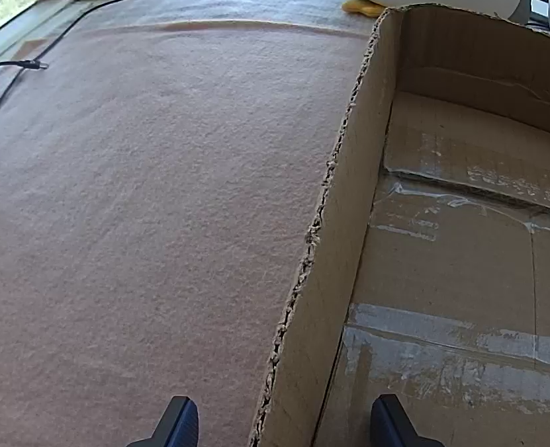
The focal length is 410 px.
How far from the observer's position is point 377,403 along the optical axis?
10.6cm

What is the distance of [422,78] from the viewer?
8.90 inches

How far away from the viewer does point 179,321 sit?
0.497 ft

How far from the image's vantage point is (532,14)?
357 mm

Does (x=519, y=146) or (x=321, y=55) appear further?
(x=321, y=55)

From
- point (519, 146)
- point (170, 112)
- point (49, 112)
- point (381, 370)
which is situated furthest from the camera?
point (49, 112)

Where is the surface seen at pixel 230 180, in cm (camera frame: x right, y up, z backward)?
(-2.1, 2.1, -19.8)

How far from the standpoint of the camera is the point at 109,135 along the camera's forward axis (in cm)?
23.4

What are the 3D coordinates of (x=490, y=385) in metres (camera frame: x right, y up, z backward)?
(0.077, -0.054, -0.121)

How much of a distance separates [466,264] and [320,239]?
9.0 cm

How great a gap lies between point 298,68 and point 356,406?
220 millimetres

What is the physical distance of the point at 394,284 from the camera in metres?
0.151

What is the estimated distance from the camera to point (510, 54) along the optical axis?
0.193 m

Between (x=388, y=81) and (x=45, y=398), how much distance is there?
0.710ft

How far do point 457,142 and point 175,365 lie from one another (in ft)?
0.576

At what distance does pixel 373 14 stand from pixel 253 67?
145 millimetres

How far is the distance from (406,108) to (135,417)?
207 mm

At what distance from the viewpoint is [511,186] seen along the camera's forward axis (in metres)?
0.180

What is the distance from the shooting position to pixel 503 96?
0.212m

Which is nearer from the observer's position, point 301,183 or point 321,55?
point 301,183

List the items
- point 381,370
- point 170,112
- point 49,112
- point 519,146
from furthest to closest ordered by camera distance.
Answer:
point 49,112
point 170,112
point 519,146
point 381,370

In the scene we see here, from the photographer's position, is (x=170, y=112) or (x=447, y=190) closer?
(x=447, y=190)

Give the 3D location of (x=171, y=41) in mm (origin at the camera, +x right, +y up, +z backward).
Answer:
(-87, 158, -315)
